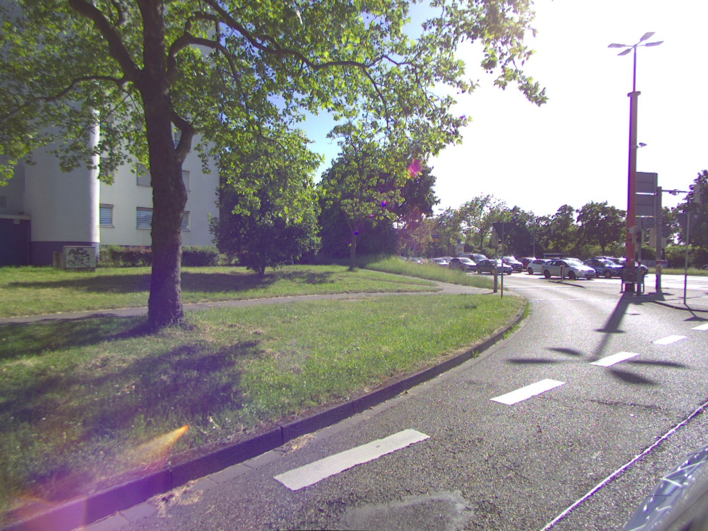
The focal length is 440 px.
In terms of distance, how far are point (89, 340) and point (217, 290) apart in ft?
29.4

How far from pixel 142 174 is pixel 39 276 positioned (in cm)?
1510

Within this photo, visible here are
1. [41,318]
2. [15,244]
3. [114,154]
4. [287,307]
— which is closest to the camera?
[41,318]

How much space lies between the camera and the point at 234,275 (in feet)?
64.7

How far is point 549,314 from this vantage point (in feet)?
42.9

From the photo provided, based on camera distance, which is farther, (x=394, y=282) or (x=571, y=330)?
(x=394, y=282)

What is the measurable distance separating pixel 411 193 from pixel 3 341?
4138cm

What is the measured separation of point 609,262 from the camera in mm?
37150

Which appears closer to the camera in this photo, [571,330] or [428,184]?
[571,330]

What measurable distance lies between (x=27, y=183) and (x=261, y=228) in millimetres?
13560

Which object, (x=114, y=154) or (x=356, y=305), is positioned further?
(x=114, y=154)

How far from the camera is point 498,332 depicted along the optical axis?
29.2 ft

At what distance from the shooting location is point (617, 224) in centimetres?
7905

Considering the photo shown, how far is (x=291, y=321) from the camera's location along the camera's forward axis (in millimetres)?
9797

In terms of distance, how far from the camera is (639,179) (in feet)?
85.3

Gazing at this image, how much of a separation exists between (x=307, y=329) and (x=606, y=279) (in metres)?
29.5

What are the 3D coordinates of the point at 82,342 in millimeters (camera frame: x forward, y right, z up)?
(6716, -4311, -1178)

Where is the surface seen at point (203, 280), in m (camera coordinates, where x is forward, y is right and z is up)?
(17.37, -6.08, -0.58)

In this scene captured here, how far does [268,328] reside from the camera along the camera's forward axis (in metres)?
8.30

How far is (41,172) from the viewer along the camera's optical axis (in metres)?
20.3

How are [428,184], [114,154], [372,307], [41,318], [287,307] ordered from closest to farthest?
[41,318], [287,307], [372,307], [114,154], [428,184]

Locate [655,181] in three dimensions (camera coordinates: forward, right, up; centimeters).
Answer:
(2648, 1725, 466)

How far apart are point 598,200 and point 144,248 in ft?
253
